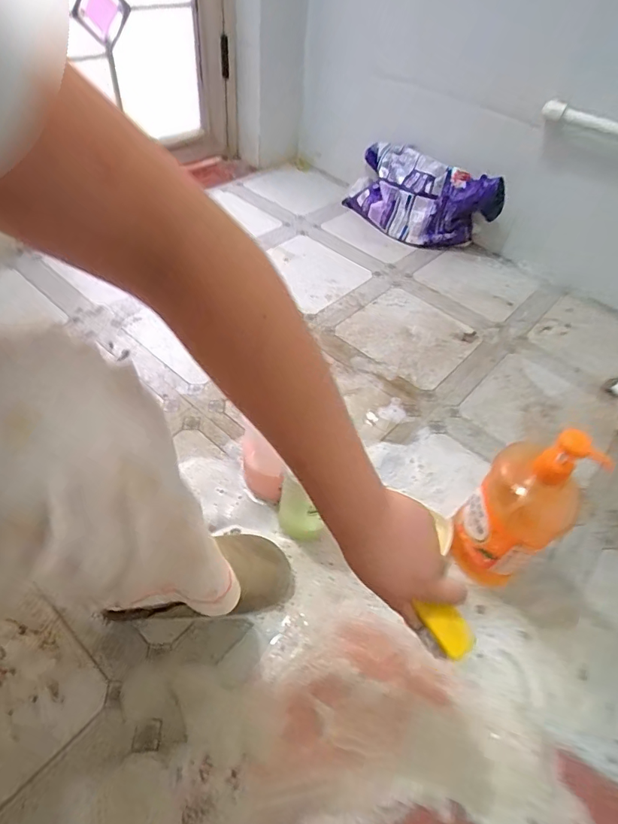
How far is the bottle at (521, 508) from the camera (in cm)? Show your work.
Opposite edges: (579, 430), (471, 579)
True size: about 22.4 cm
Size in pixels = sqrt((579 - 471)^2 + (579 - 430)^2) = 184 px
Focal length: about 450 px
Depth = focal length * true size / size in pixels = 450 * 22.4 / 184 = 54.8 cm
